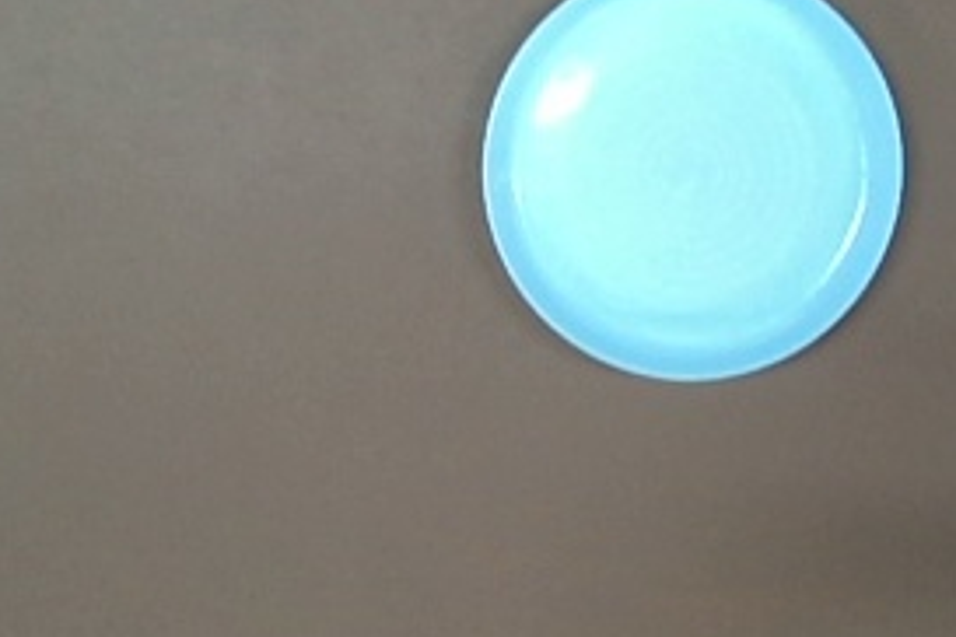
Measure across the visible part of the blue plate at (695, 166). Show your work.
True size: about 18.8 cm
Opposite edges: (481, 168), (905, 168)
Size in pixels = 905 - 481 = 424 px
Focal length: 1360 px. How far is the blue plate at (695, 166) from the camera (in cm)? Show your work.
Distance = focal length * true size / size in pixels = 1360 * 18.8 / 424 = 60.3 cm
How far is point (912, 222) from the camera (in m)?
0.618
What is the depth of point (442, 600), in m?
0.655
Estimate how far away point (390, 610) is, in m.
0.658
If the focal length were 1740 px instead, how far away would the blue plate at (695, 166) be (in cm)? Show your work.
Distance = focal length * true size / size in pixels = 1740 * 18.8 / 424 = 77.2 cm
